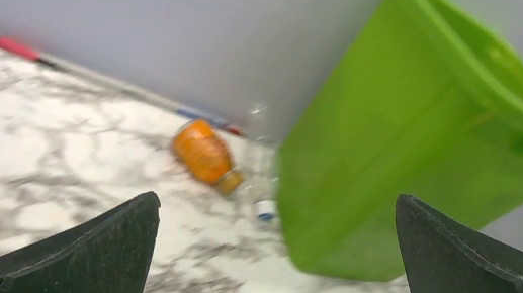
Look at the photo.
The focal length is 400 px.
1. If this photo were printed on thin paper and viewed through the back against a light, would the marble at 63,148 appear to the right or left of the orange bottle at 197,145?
Right.
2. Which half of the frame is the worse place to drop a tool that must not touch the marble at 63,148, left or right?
Left.
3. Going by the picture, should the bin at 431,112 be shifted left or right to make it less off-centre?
Left.
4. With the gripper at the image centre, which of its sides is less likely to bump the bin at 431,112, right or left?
Left.
